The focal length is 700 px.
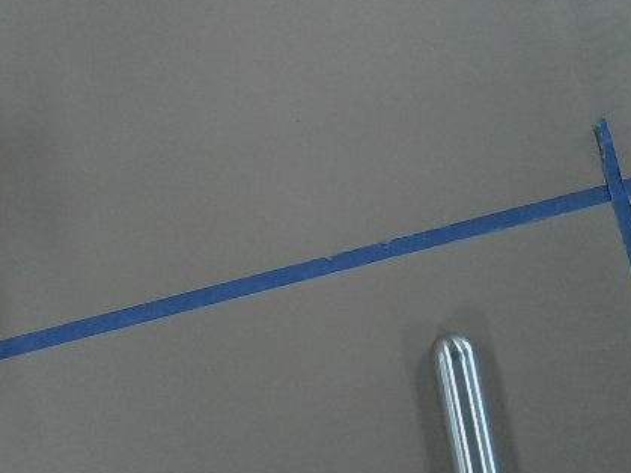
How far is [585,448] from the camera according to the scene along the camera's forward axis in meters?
0.39

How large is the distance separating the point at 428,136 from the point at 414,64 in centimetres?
4.2

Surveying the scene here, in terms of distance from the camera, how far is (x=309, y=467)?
0.38 meters

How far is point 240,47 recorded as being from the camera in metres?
0.39

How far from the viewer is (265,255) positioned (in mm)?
385

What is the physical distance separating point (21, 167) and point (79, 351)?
0.11 meters

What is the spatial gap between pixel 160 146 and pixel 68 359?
0.12 meters

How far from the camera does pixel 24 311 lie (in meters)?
0.38

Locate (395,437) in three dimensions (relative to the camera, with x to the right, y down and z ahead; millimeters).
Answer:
(43, 108, 385)

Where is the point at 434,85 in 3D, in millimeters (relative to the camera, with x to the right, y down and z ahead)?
(67, -85, 392)

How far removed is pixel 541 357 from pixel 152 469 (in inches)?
8.59

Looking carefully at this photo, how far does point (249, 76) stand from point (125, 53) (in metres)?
0.07

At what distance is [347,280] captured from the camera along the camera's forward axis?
1.268 feet

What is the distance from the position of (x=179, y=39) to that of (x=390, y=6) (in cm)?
12.1

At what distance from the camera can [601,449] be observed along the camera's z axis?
389 mm

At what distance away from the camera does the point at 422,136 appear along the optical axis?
15.38 inches

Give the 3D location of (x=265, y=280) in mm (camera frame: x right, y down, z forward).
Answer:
(-27, 24, 385)

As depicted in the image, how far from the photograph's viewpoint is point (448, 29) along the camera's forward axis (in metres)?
0.39
